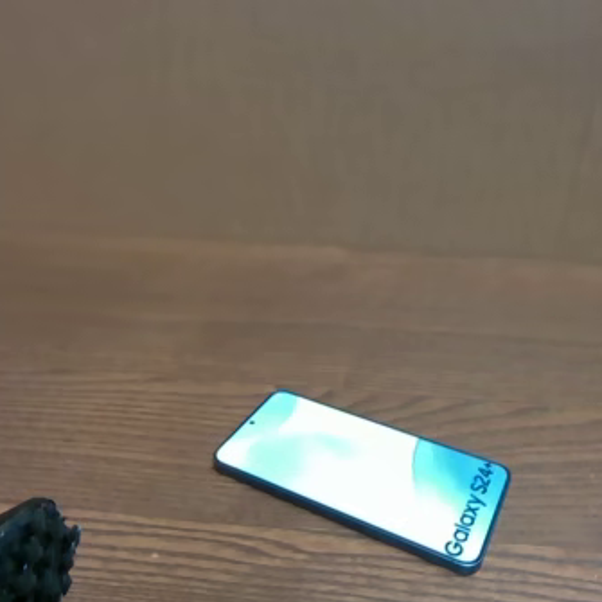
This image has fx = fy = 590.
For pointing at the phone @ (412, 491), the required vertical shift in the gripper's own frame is down.
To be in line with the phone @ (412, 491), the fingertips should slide 3.3 cm right.
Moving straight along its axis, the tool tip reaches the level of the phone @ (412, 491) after 17.1 cm.
